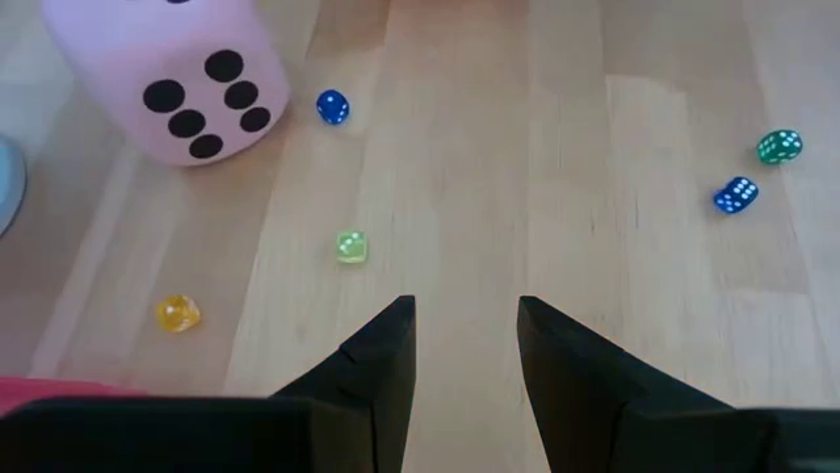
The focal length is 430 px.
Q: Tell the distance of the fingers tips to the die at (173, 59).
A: 159 millimeters
